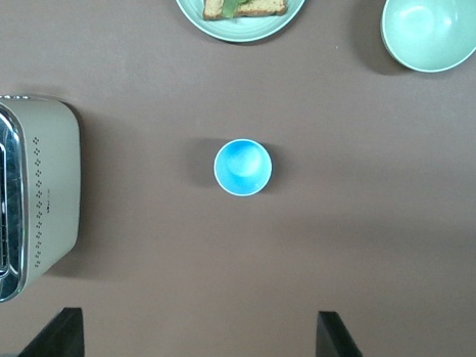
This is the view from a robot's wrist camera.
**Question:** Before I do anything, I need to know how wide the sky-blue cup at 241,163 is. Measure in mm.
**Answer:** Looks like 81 mm.

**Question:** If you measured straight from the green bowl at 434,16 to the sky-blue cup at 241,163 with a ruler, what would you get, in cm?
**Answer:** I'd say 33.8 cm.

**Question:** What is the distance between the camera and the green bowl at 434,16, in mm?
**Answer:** Roughly 545 mm from the viewpoint.

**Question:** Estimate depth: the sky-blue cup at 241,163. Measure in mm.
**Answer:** 600 mm, roughly.

